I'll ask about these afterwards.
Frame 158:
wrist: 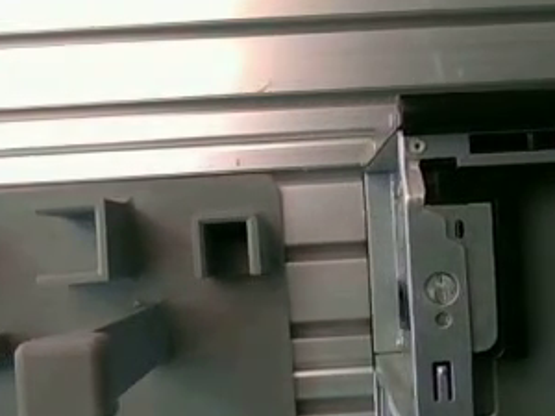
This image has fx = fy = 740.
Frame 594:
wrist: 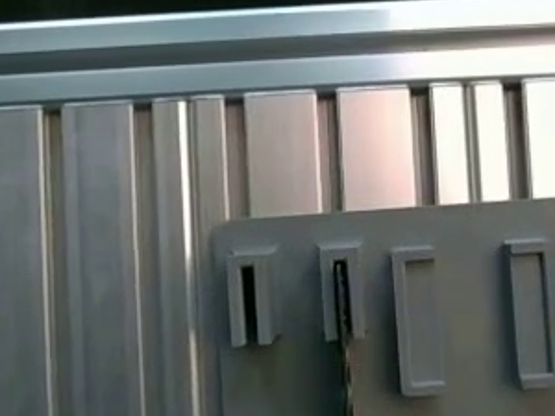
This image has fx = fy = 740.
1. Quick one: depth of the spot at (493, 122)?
That's 31 cm.
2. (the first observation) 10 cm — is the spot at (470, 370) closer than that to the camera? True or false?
false
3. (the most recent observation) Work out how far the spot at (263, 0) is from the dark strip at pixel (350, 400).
Roughly 92 cm in a straight line.
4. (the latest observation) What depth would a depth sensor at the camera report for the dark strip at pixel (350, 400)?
The depth is 29 cm.
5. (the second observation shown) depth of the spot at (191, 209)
Depth: 32 cm.
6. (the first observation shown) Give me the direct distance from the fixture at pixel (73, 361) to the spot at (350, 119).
Best guess: 20 cm.
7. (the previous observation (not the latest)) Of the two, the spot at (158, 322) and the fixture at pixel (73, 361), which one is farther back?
I'd go with the spot at (158, 322).
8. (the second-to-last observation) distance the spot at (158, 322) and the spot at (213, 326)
I get 3 cm.
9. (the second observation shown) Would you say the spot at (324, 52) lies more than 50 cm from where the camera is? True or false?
false
